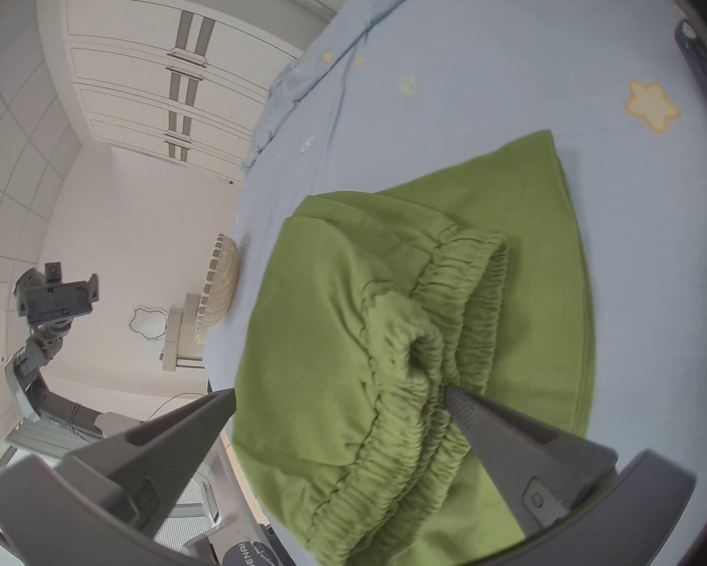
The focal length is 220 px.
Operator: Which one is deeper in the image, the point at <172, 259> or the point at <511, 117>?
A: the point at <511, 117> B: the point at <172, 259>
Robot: B
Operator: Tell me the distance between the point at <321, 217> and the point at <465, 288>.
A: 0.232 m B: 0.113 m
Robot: B
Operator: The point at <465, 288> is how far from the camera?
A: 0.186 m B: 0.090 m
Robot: B
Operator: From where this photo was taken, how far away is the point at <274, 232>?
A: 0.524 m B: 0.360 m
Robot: B
